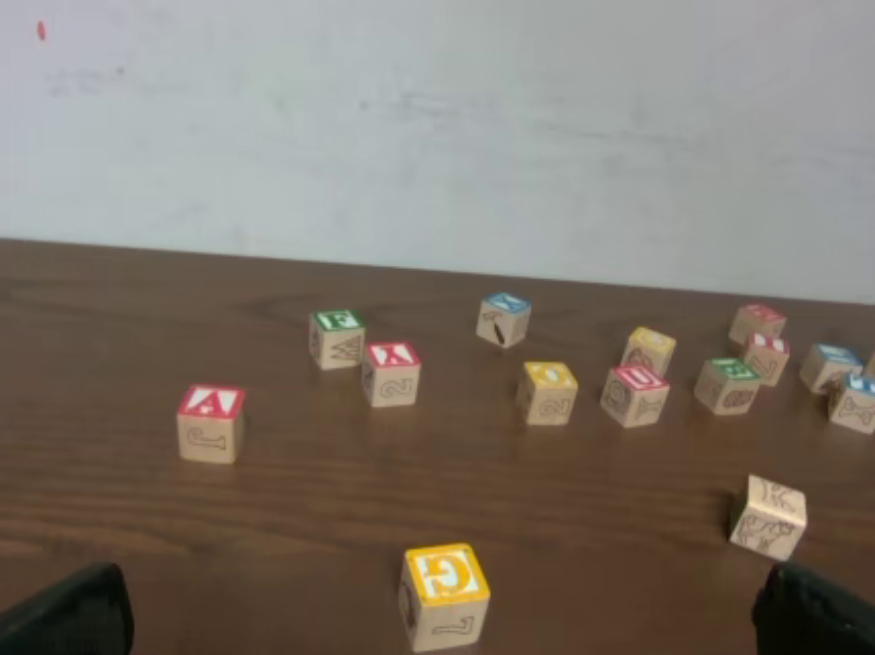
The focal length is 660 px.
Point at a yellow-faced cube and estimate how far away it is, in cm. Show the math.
Location: (444, 597)
Opposite edges: (437, 548), (450, 645)
Size in pixels = √((450 - 437)² + (645 - 548)²) = 98 px
Real size ≈ 4.0 cm
Depth = focal length × real size / size in pixels = 660 × 4.0 / 98 = 26.9 cm
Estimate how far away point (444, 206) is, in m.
0.608
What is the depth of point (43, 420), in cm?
37.2
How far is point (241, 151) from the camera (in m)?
0.560
